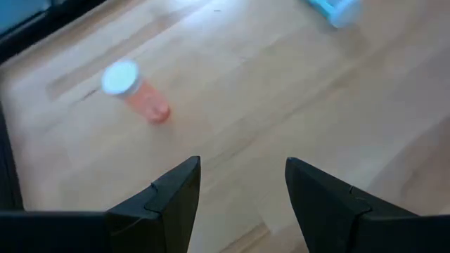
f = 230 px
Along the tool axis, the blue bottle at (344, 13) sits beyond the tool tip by 11cm.
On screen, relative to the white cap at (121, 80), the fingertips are lower.
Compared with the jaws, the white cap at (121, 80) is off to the left.
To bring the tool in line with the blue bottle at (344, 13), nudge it right.
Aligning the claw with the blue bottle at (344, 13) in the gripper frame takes 9cm right and 8cm up.
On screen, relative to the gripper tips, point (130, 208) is lower.
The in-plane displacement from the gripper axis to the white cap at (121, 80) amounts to 8cm left and 3cm up.
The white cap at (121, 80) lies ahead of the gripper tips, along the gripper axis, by 6cm.
